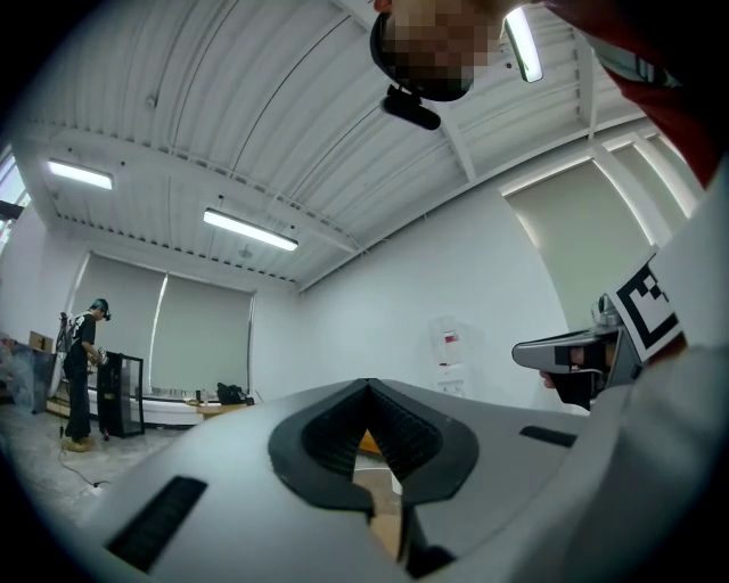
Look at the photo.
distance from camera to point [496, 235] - 1.49 metres
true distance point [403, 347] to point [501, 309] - 1.16 metres
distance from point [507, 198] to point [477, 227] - 0.49 metres
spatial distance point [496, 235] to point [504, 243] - 0.12 metres
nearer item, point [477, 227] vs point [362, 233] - point [477, 227]
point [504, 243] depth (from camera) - 1.43 metres
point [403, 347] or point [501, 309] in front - point [501, 309]
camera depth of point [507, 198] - 1.42 metres
